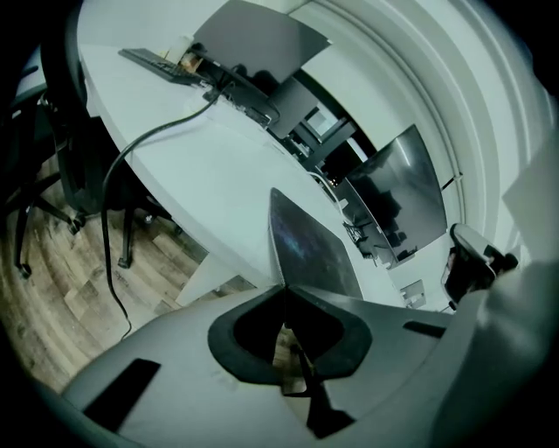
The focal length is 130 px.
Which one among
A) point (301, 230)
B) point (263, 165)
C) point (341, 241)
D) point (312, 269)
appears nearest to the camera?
point (312, 269)

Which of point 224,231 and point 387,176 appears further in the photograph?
point 387,176

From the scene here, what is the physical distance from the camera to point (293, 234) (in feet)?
0.600

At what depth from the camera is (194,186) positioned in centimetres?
11.0

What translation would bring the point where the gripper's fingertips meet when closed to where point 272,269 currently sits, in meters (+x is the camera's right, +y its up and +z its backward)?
(-0.018, 0.004, -0.024)

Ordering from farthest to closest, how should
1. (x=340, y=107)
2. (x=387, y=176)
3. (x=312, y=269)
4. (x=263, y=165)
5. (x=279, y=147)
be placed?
(x=340, y=107) → (x=279, y=147) → (x=387, y=176) → (x=263, y=165) → (x=312, y=269)

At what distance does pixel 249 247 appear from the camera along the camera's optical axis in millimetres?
121

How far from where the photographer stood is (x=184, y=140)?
130 mm

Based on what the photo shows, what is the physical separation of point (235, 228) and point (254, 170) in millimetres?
137

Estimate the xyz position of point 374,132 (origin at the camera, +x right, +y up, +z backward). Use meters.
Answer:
(0.578, 0.560, -0.625)

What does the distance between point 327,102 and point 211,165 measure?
3.036ft

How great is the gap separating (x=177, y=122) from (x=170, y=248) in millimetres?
878

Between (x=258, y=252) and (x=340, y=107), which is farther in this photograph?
(x=340, y=107)

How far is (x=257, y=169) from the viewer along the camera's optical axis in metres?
0.228

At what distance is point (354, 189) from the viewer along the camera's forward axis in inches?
18.51

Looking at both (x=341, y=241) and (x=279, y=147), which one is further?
(x=279, y=147)

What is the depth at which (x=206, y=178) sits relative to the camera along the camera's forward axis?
0.126 m

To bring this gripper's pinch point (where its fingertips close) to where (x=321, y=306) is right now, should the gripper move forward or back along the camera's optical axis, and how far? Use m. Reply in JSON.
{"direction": "back", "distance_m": 0.042}

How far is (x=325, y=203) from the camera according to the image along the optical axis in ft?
1.552

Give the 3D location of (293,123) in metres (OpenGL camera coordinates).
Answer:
(0.050, 0.423, -0.488)

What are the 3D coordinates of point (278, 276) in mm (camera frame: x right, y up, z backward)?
(-3, -58, -133)

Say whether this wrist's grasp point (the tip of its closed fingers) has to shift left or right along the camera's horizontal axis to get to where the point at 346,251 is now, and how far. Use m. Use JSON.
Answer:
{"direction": "right", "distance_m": 0.161}

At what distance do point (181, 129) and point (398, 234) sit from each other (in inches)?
32.58

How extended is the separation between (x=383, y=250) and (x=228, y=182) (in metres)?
0.951

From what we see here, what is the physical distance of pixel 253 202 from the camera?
0.164 m

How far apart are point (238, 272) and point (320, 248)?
0.152 meters

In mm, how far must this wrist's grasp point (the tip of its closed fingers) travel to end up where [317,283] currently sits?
64
